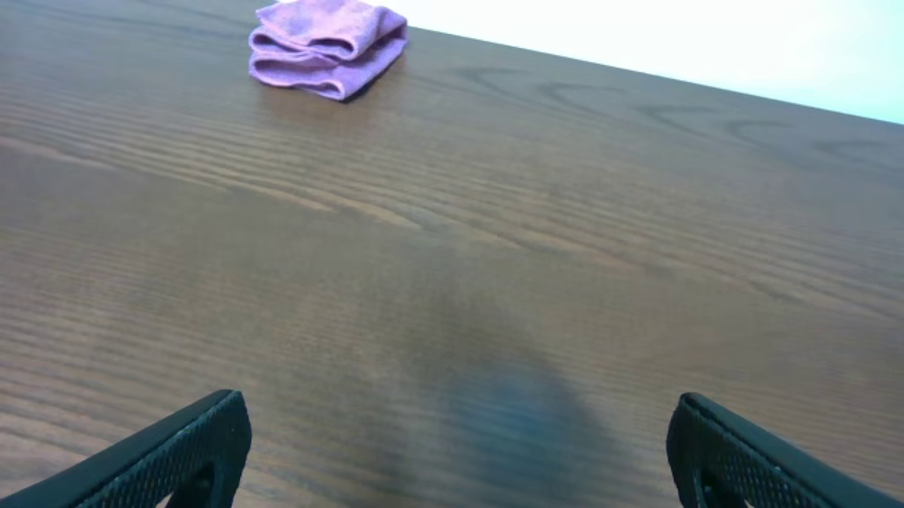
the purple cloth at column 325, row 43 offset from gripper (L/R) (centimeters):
left: 11.6
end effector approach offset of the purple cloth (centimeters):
37.6
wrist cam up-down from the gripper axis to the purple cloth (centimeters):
up: 6.2
